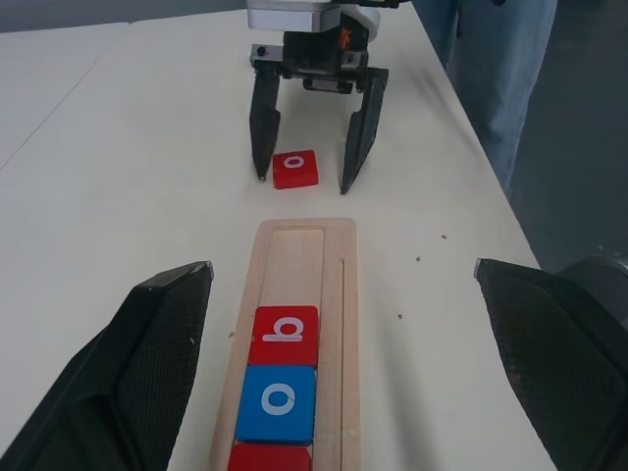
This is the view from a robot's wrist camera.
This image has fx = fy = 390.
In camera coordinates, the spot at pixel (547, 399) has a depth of seven centimetres.
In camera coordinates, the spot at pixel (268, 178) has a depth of twenty-eight centimetres.
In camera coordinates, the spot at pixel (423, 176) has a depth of twenty-seven centimetres.
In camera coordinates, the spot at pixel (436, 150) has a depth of twenty-nine centimetres.
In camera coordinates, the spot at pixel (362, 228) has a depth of twenty-five centimetres.
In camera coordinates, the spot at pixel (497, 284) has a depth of nine centimetres.
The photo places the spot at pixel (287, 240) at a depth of twenty-two centimetres.
